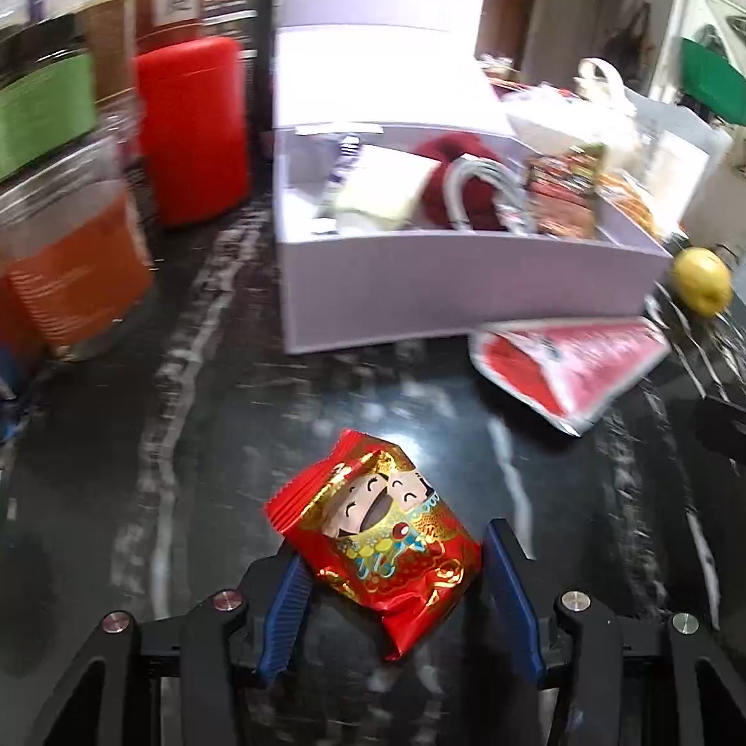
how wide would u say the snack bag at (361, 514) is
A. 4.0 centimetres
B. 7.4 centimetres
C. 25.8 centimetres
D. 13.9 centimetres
A.
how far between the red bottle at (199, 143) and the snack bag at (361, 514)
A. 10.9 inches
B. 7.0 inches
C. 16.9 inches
A.
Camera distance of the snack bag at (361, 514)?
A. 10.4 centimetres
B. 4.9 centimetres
A.
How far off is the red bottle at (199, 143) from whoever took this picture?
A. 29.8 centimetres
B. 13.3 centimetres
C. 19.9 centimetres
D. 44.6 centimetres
C.
